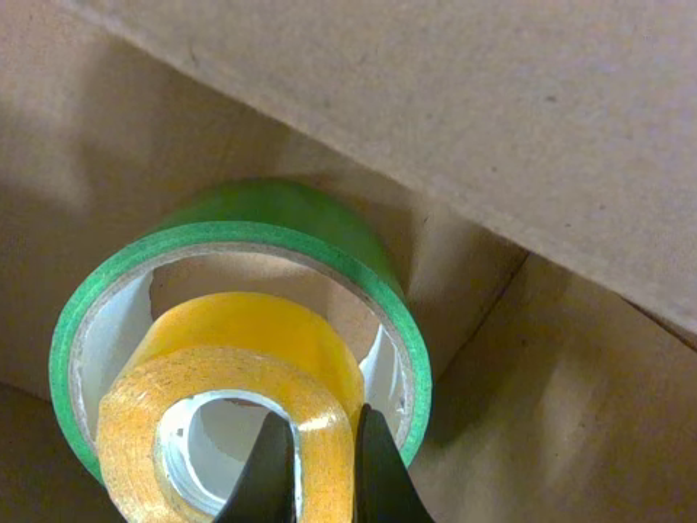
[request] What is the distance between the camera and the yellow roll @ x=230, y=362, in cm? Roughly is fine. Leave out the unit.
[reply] 8
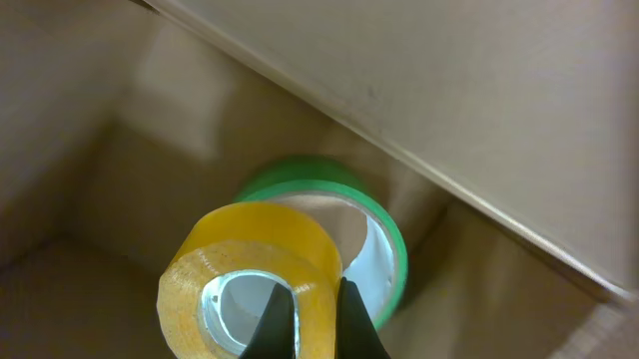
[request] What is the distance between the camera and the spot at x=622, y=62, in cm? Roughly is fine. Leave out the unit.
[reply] 18
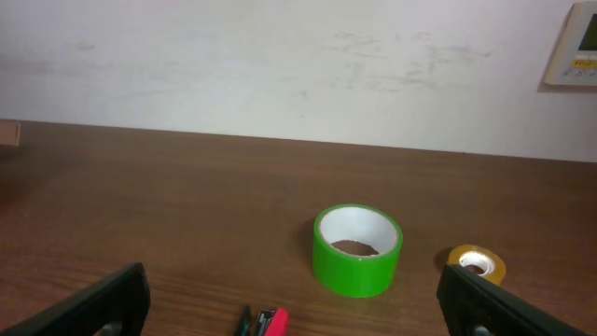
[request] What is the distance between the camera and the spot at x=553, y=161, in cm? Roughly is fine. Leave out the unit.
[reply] 57
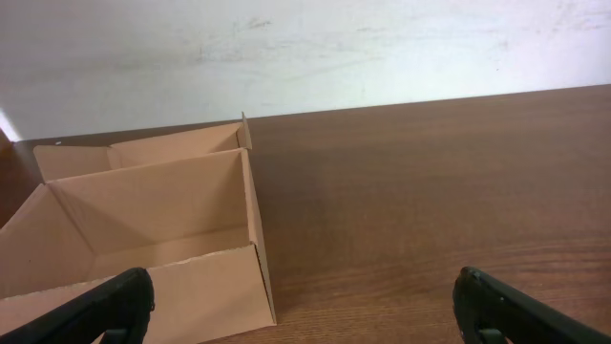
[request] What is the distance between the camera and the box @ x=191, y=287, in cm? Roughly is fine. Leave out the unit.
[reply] 21
